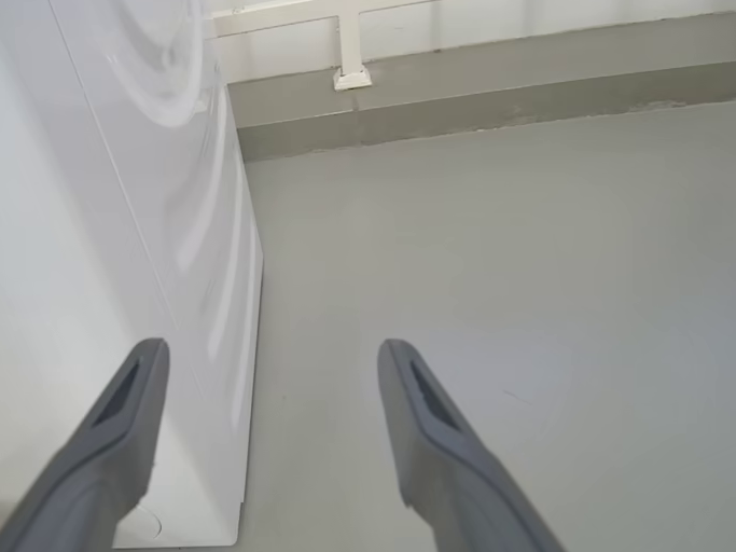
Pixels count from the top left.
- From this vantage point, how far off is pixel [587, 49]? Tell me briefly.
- 1067 millimetres or so.
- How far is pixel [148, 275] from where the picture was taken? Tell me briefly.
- 281 millimetres.
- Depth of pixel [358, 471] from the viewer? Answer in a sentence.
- It's roughly 500 millimetres from the lens.
